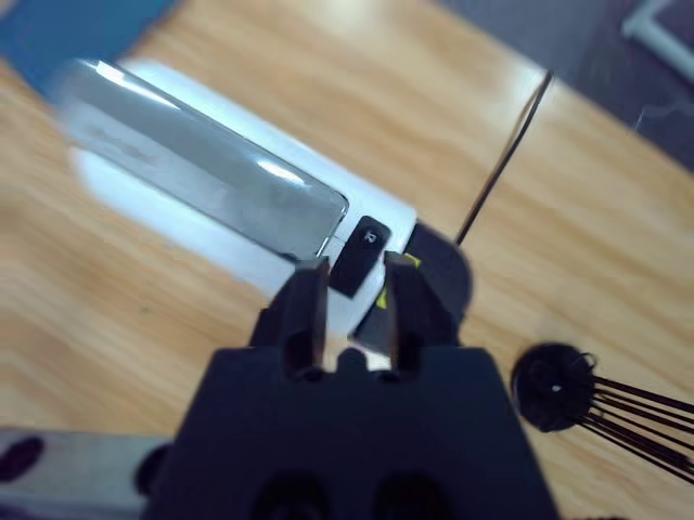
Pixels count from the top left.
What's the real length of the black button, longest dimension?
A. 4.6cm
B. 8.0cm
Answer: A
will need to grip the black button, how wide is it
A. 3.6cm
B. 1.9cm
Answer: B
